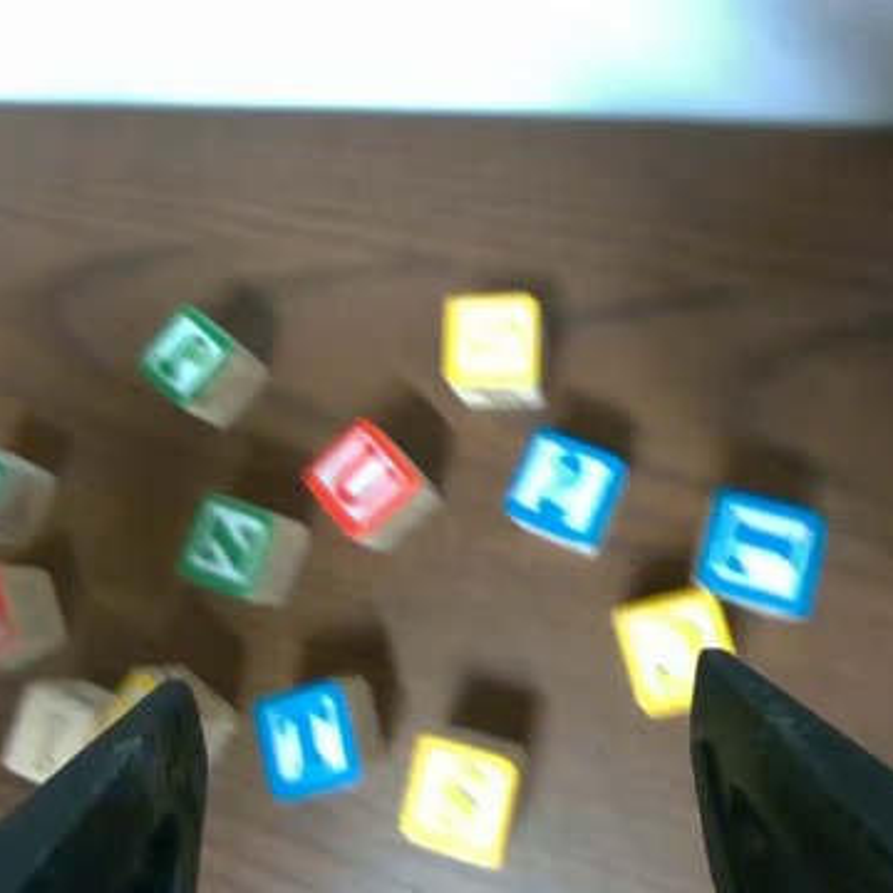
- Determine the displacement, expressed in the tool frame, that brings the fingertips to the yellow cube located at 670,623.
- right: 7.2 cm, down: 7.4 cm and forward: 12.0 cm
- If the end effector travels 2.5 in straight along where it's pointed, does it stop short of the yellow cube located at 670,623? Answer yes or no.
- yes
